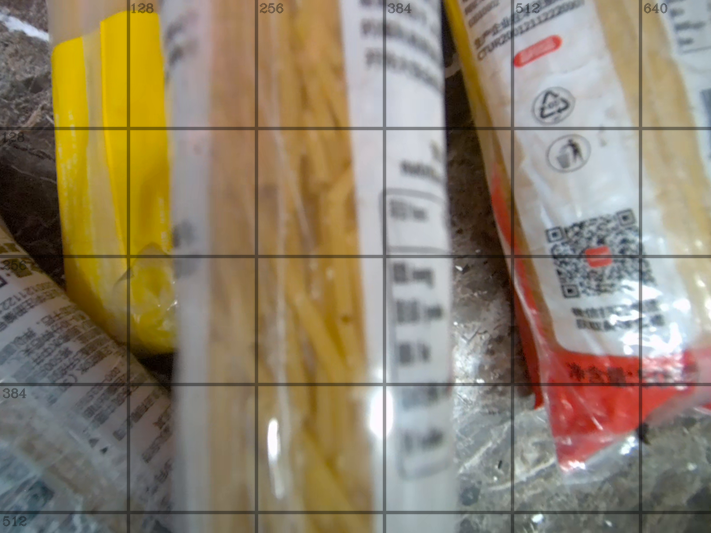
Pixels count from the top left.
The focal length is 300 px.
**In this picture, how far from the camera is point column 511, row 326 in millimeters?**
154 mm

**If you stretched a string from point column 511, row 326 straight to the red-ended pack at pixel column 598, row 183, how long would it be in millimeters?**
75 mm

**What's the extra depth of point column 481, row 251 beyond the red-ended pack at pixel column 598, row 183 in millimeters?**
53 mm

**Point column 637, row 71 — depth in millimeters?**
99 mm

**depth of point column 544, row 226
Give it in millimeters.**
106 mm

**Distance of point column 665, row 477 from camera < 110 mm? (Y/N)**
N

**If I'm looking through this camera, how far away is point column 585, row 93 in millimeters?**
99 mm

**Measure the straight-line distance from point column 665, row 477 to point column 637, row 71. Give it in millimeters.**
174 mm

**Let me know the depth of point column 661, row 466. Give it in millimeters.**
163 mm

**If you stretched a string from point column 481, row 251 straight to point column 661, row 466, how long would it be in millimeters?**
129 mm

